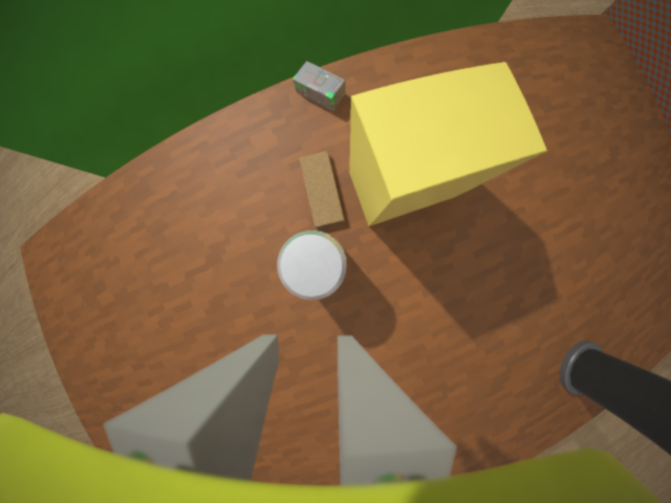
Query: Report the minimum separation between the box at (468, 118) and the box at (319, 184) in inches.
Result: 0.9
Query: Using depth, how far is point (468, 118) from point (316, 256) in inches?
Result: 7.0
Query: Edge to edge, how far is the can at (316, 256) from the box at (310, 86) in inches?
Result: 6.8
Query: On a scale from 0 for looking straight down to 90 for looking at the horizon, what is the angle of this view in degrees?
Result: 2
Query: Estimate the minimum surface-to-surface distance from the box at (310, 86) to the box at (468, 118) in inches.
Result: 3.6
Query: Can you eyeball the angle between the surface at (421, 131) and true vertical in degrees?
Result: 90
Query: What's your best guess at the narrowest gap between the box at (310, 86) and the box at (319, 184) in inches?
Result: 2.5
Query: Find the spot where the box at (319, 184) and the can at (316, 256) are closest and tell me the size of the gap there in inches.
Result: 0.4
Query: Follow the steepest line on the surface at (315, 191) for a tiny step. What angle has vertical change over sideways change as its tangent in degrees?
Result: 0
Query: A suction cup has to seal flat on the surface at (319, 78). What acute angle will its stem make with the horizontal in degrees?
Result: 90
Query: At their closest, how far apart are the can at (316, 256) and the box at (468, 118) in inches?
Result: 1.7
